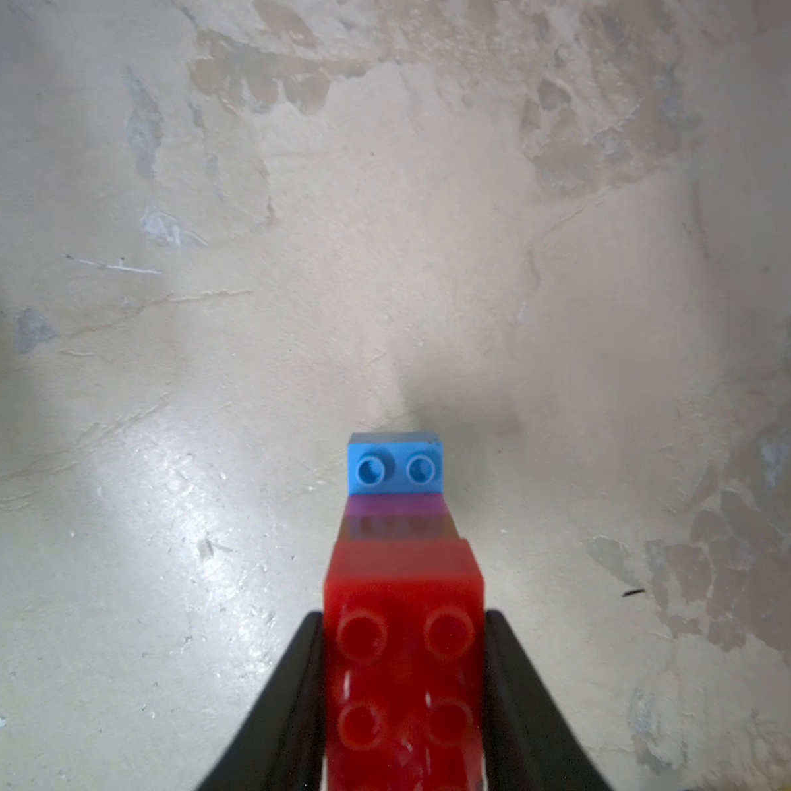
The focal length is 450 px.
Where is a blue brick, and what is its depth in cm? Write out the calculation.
Position in the image: (393, 463)
Opposite edges: (348, 464), (442, 462)
Size in pixels = sqrt((442 - 348)^2 + (464 - 462)^2) = 94 px
Real size: about 3.0 cm
Distance = focal length * real size / size in pixels = 450 * 3.0 / 94 = 14.4 cm
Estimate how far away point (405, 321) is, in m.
0.20
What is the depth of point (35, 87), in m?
0.19
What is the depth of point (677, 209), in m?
0.21
